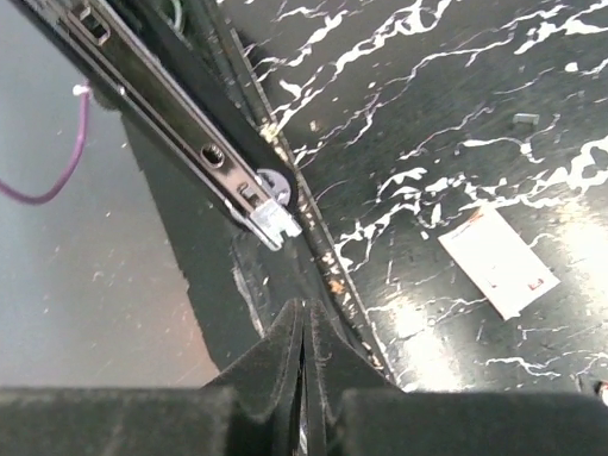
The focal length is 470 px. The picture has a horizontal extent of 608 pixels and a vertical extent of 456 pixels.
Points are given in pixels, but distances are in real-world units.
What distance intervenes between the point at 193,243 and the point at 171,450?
389 mm

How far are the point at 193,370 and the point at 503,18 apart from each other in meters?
0.360

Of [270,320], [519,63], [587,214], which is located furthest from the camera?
[270,320]

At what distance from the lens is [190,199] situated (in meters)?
0.415

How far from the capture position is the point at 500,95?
12.50 inches

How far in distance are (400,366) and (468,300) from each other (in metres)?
0.066

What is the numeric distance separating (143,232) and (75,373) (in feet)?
0.524

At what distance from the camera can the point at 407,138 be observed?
34.1 centimetres

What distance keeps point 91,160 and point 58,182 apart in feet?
0.155

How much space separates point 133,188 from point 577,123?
368 mm

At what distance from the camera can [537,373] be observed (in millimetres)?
288

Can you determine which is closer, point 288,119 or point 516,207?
point 516,207

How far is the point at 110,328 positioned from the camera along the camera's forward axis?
1.443 ft

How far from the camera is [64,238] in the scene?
1.567 feet

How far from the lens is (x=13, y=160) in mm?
525

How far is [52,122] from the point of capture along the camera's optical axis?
50.3 centimetres

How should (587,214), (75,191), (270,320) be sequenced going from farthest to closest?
(75,191) > (270,320) > (587,214)

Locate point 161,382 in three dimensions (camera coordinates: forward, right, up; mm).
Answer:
(406, -126, -136)

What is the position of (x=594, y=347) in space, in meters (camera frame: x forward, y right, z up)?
(0.277, 0.177, -0.073)

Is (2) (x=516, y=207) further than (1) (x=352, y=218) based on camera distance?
No

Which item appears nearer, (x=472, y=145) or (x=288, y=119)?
(x=472, y=145)

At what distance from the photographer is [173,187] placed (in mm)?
425

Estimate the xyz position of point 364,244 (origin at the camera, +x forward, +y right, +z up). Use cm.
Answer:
(34.5, 4.5, -1.3)
